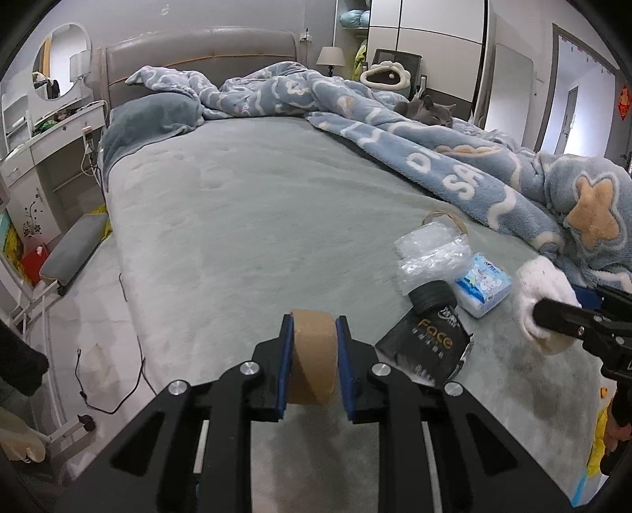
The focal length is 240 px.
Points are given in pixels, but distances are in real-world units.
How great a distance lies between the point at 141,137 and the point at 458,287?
916mm

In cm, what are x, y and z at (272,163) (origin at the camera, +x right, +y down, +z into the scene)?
(-7.3, -17.4, 40.4)

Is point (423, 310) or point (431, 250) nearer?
point (423, 310)

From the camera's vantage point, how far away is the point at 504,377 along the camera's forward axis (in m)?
0.135

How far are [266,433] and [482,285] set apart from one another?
0.218m

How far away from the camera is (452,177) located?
0.320 m

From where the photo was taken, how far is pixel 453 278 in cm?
18.0

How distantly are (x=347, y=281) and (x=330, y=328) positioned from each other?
0.331 ft

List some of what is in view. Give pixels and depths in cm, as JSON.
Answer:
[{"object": "dark ribbed roll", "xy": [433, 298], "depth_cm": 16.3}, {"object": "blue fleece blanket", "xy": [454, 158], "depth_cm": 34.9}, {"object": "blue-white tissue pack", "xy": [482, 284], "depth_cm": 18.9}, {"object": "grey-green bed sheet", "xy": [257, 205], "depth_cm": 29.5}, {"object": "brown cardboard tape core", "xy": [314, 355], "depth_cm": 10.2}]

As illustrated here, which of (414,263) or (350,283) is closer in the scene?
(414,263)

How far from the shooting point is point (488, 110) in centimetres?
144.6

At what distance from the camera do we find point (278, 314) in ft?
0.602

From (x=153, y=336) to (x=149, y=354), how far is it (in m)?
0.020

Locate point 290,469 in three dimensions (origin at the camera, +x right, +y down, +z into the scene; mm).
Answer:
(-14, 125, 105)

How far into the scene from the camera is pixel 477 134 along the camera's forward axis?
0.632 m

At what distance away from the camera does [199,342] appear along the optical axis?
0.548ft

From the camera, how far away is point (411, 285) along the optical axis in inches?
6.98

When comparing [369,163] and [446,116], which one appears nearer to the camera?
[369,163]
